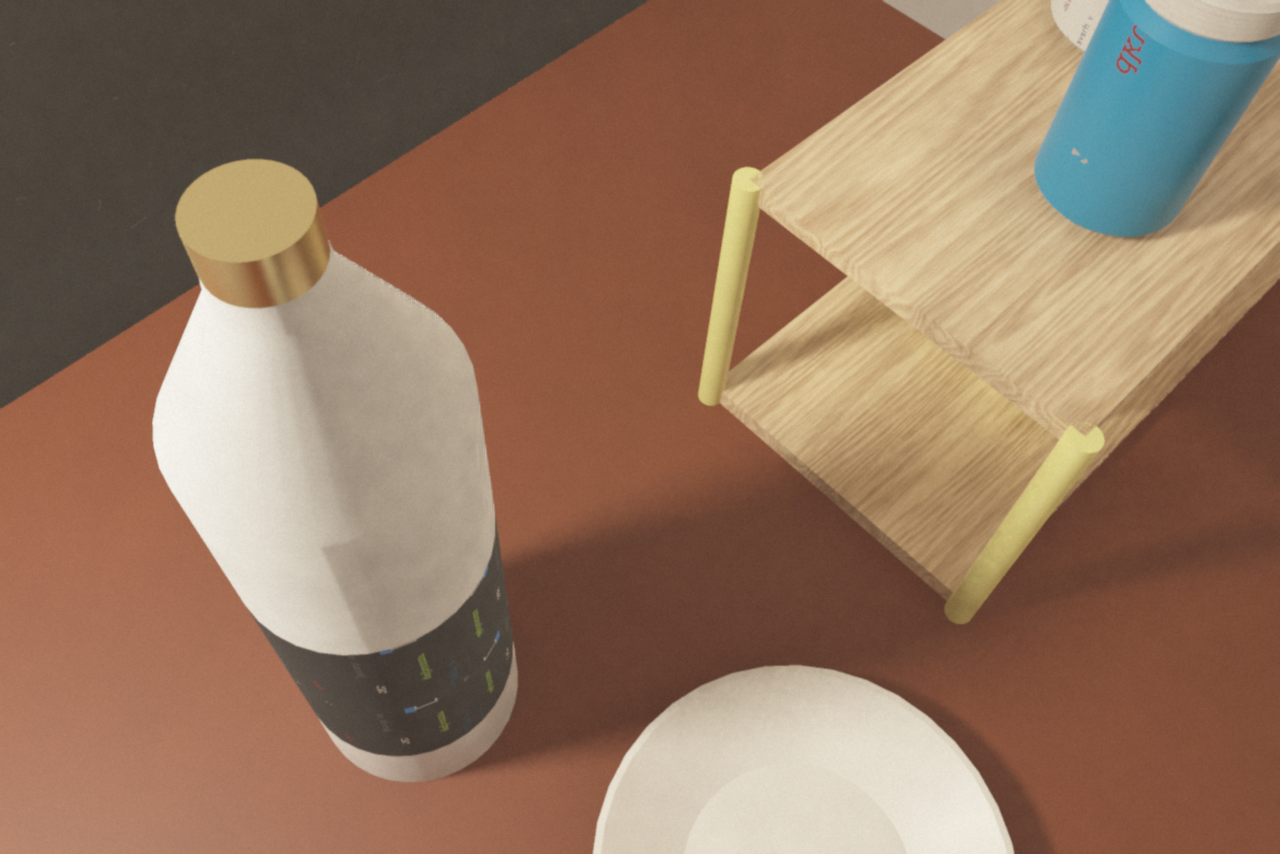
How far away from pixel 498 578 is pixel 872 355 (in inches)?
11.18

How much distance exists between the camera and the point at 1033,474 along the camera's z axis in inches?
22.50

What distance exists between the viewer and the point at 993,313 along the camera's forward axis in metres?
0.433

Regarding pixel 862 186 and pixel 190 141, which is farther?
pixel 190 141

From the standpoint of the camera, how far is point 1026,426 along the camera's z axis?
58.7 centimetres

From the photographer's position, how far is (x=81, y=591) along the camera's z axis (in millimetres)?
528

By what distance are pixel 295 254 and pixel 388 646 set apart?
0.505 feet

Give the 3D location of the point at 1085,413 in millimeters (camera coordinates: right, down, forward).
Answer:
(161, -5, 410)

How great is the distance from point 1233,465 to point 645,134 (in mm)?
382

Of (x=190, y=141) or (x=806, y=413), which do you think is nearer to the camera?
(x=806, y=413)

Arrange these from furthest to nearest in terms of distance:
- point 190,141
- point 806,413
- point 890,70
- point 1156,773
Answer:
1. point 890,70
2. point 190,141
3. point 806,413
4. point 1156,773

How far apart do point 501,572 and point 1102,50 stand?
0.285 m

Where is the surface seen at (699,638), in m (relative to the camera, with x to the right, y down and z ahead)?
(0.028, 0.099, 0.529)

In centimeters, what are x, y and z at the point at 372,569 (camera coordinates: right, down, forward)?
(-7.3, 3.9, 31.0)

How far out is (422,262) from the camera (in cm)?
63.9

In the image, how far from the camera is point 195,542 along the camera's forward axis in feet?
1.782

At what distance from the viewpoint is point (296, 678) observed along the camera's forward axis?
405 mm

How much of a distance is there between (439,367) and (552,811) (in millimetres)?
257

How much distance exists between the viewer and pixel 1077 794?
1.635 ft

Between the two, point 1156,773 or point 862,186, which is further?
point 1156,773

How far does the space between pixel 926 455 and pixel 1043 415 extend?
161mm

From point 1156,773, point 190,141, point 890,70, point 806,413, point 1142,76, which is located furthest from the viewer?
point 890,70

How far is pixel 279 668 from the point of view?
0.512 meters
